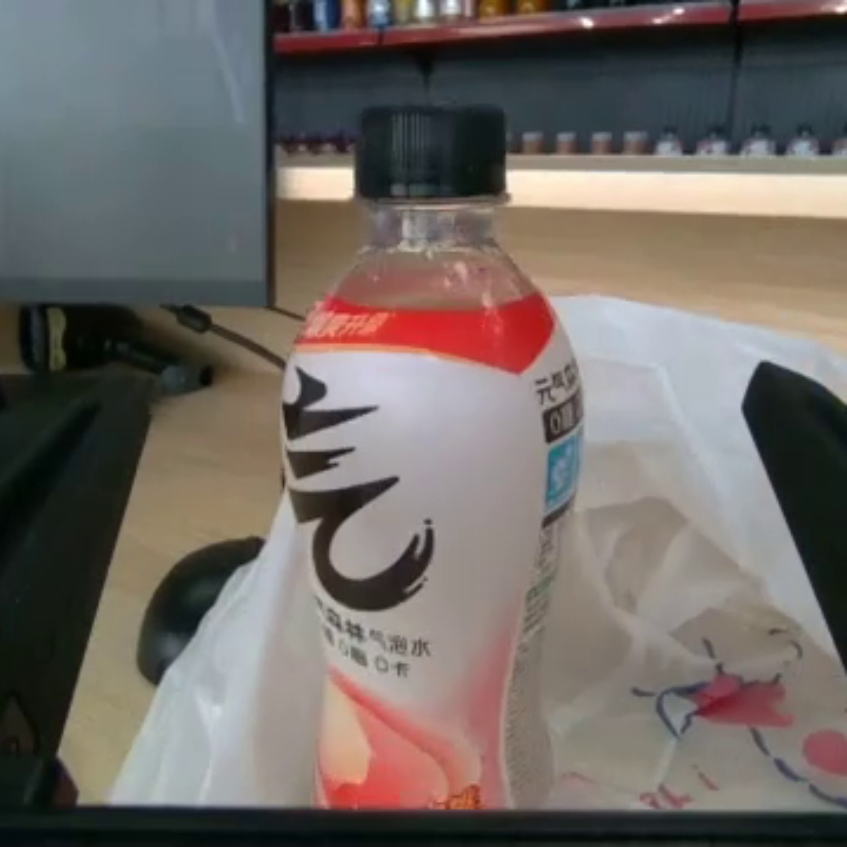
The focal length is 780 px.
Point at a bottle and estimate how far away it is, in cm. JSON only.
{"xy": [434, 396], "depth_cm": 13.5}
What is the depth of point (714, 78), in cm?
166.9
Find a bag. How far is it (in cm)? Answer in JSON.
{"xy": [707, 721], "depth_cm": 27.9}
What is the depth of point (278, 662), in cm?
20.6
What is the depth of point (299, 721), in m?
0.203
